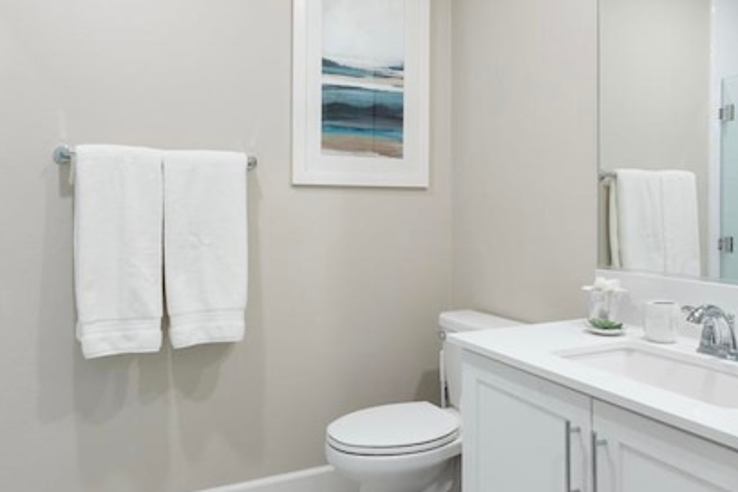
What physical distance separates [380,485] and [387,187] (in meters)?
1.10

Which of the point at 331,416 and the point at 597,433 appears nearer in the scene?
the point at 597,433

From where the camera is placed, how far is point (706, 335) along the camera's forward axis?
1416 millimetres

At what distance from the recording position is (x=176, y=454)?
2.13 m

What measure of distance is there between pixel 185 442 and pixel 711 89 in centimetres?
198

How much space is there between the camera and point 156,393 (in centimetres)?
208

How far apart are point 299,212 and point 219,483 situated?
40.2 inches

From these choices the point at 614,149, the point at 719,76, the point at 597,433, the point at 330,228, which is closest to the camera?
the point at 597,433

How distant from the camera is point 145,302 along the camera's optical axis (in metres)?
1.92

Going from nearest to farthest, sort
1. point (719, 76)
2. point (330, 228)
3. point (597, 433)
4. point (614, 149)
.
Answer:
1. point (597, 433)
2. point (719, 76)
3. point (614, 149)
4. point (330, 228)

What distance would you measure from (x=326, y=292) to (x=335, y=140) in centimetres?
60

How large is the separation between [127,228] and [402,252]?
108 cm

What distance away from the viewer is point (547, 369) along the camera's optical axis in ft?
4.17

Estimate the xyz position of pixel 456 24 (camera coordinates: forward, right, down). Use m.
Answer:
(2.43, 0.37, -0.94)

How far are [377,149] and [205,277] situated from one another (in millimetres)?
844

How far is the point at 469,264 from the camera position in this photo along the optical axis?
245 cm

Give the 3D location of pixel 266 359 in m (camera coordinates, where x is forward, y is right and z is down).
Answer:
(2.26, -0.38, 0.42)

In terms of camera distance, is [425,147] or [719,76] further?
[425,147]

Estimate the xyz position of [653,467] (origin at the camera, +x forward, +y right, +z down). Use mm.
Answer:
(1062, 489, 377)

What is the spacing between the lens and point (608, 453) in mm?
1152

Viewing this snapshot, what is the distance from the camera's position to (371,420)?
6.53ft

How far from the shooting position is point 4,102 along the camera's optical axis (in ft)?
5.95

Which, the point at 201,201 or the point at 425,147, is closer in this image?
the point at 201,201
